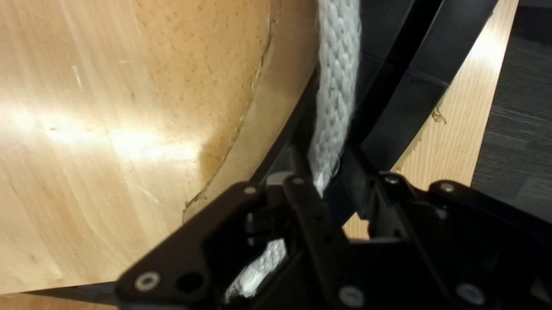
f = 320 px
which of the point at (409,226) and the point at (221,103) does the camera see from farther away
Of the two, the point at (409,226) and the point at (221,103), the farther is the point at (221,103).
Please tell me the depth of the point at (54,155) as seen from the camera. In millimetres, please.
The estimated depth of the point at (54,155) from the camera is 261 mm.
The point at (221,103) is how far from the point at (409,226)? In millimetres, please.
The actual distance between the point at (409,226) and the point at (221,103) is close to 193 mm.
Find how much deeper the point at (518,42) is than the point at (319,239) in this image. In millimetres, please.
The distance from the camera to the point at (518,42) minus the distance to the point at (319,239) comes out to 942 mm.
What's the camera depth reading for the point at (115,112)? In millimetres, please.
Looking through the camera, the point at (115,112) is about 250 mm away.
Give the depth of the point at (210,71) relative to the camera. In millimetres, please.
The z-distance from the camera to the point at (210,71) is 244 mm.
